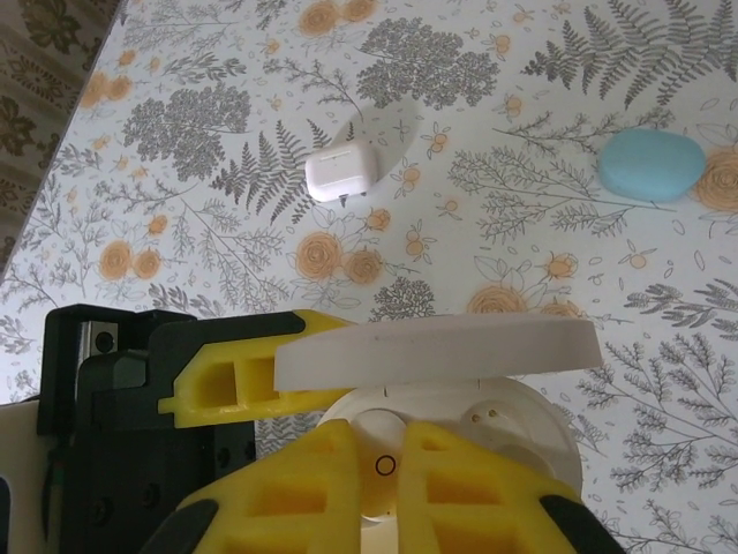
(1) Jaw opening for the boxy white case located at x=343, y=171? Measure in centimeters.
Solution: About 4.0 cm, judging by the image.
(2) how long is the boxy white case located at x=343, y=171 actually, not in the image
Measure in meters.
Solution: It's 0.060 m long.
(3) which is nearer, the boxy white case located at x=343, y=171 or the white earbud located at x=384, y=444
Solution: It looks like the white earbud is nearer.
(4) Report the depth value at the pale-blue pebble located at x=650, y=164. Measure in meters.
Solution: The camera is 0.282 m from the pale-blue pebble located at x=650, y=164.
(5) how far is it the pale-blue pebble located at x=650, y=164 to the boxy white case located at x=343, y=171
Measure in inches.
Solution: Approximately 8.4 in.
